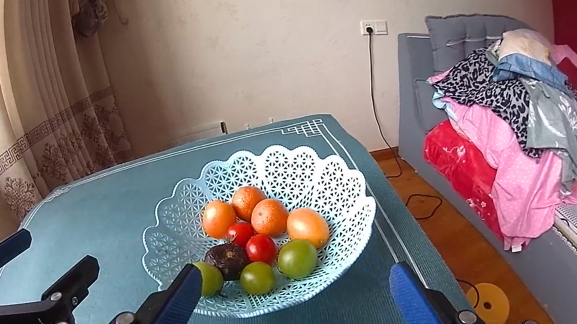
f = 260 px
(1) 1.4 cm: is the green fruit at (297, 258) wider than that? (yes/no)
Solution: Yes
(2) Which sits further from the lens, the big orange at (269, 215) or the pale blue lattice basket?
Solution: The pale blue lattice basket
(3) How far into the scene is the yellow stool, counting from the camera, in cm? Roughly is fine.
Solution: 64 cm
